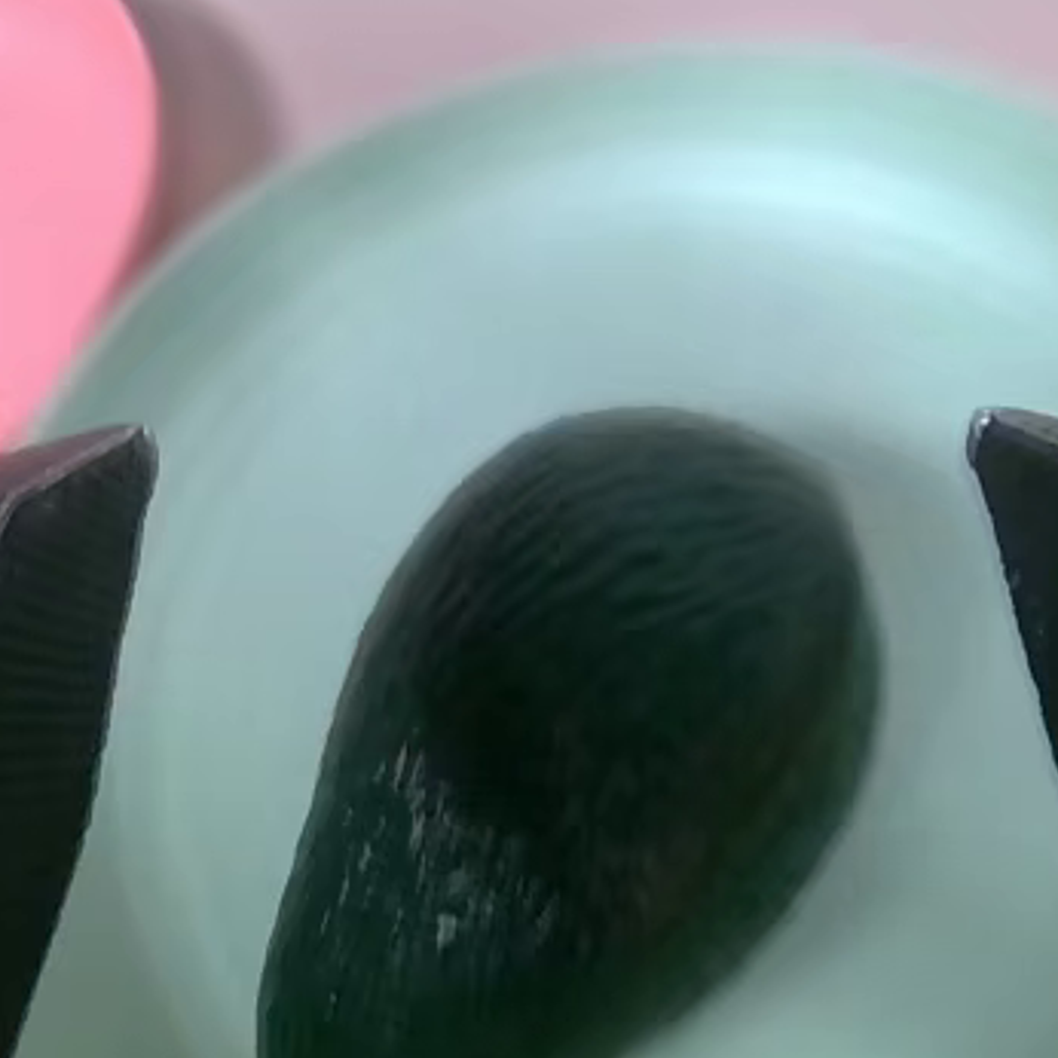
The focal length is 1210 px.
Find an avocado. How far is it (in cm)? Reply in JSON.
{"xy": [594, 759], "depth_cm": 11.6}
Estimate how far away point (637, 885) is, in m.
0.113
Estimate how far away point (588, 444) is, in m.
0.137
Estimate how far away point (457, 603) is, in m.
0.132
